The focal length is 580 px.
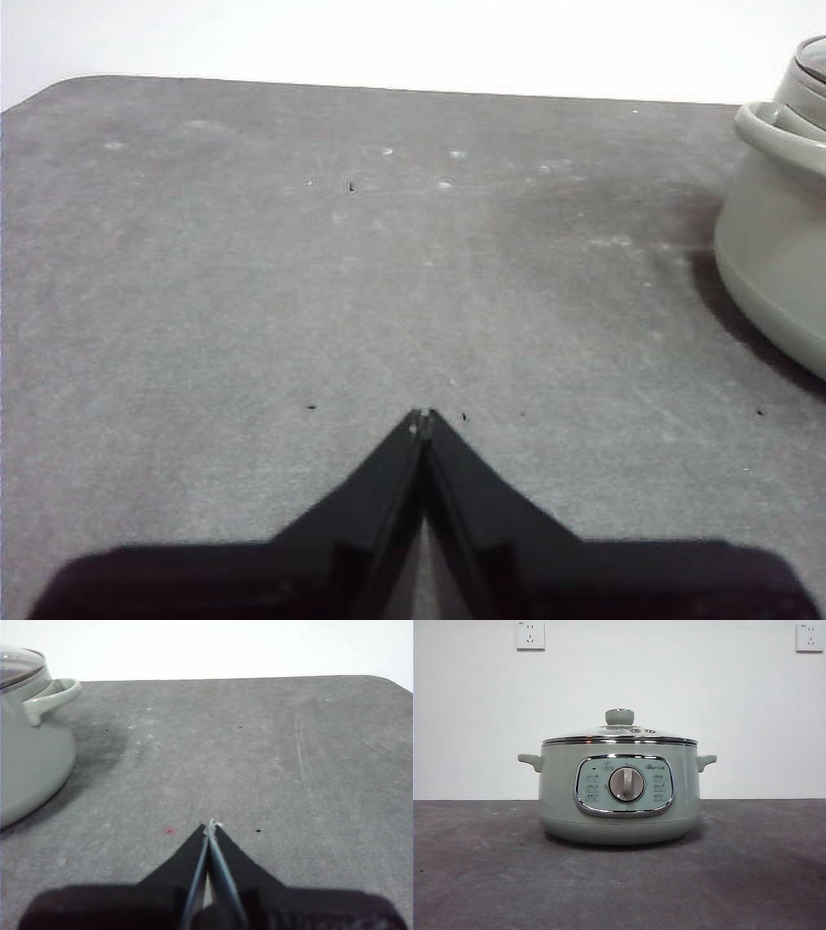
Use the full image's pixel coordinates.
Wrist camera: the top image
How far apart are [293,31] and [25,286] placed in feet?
1.49

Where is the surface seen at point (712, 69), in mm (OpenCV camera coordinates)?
(340, -283, 694)

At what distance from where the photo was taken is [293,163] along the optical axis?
1.652ft

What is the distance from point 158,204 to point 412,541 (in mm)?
390

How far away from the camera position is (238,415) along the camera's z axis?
0.27 m

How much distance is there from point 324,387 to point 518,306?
0.424 feet

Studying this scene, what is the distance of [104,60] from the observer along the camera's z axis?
68.1cm

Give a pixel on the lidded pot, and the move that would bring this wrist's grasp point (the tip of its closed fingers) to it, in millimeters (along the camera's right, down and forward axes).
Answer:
(774, 247), offset (179, -59, 168)

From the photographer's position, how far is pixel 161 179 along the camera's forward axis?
461 mm

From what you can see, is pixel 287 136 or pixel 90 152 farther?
pixel 287 136

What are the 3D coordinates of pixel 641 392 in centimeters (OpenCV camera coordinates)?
(11.1, 4.1, 29.7)

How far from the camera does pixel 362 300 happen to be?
13.64 inches

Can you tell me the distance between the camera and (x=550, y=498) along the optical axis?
243mm

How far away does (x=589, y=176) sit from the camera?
1.686ft

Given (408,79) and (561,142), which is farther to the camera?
(408,79)

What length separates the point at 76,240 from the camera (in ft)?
1.25

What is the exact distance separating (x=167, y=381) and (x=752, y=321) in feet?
1.03

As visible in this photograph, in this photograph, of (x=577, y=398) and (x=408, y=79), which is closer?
(x=577, y=398)
